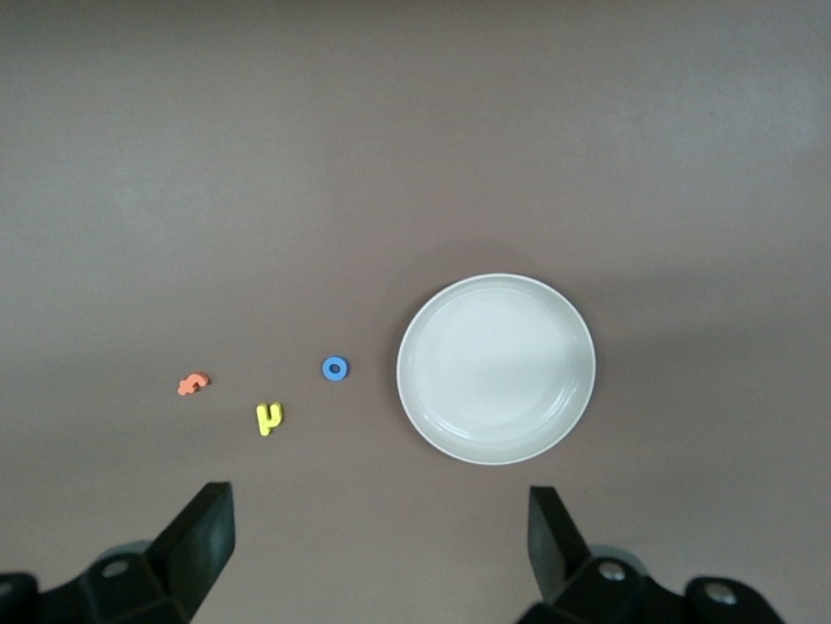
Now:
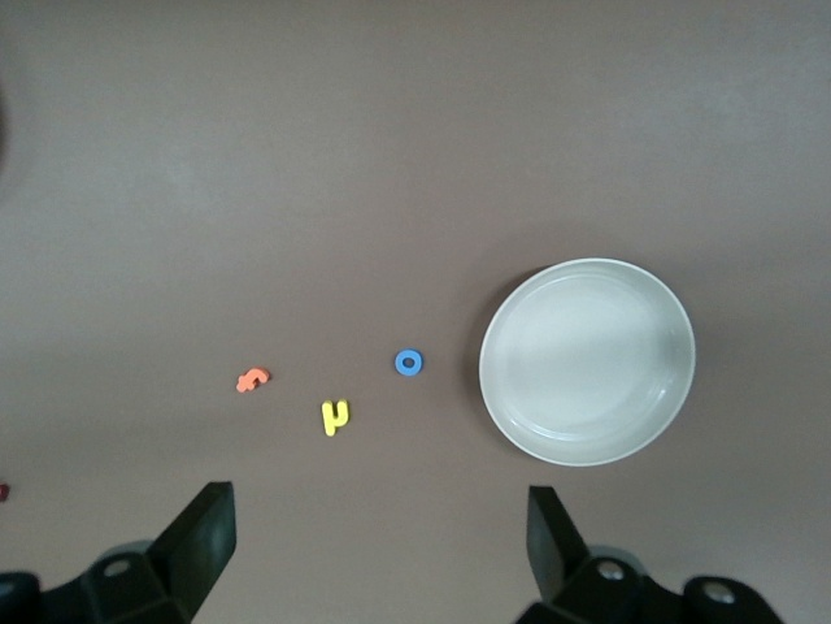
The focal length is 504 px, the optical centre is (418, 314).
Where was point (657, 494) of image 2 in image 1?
[570, 492]
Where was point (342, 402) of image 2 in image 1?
[275, 405]
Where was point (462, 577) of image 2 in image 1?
[391, 569]
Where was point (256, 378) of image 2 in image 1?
[196, 383]
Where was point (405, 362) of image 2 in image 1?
[332, 368]
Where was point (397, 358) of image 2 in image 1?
[325, 364]
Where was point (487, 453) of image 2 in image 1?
[410, 452]
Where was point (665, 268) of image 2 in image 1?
[569, 283]
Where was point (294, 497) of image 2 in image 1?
[232, 493]
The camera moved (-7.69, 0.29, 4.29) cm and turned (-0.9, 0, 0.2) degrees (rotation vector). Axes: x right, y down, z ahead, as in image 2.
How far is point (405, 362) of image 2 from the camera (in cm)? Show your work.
Same point in image 1: (332, 368)
Lens distortion: small
Without the rotation = (332, 368) rotated by (0.9, 0, -0.2) degrees = (332, 360)
Parallax in x = 332 - 405 = -73 px
Pixels from centre = 332 - 418 = -86 px
Depth = (focal length * move right - pixels from centre * move ahead) / parallax = (504 * (-7.69) - (-86) * 4.29) / (-73) = (-3875.76 - (-368.94)) / (-73) = -3506.82 / (-73) = 48.0 cm
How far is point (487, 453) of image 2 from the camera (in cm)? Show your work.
Same point in image 1: (410, 452)
Lens distortion: small
Without the rotation = (410, 452) rotated by (0.9, 0, -0.2) degrees = (410, 444)
Parallax in x = 410 - 487 = -77 px
Pixels from centre = 410 - 418 = -8 px
Depth = (focal length * move right - pixels from centre * move ahead) / parallax = (504 * (-7.69) - (-8) * 4.29) / (-77) = (-3875.76 - (-34.32)) / (-77) = -3841.44 / (-77) = 49.9 cm
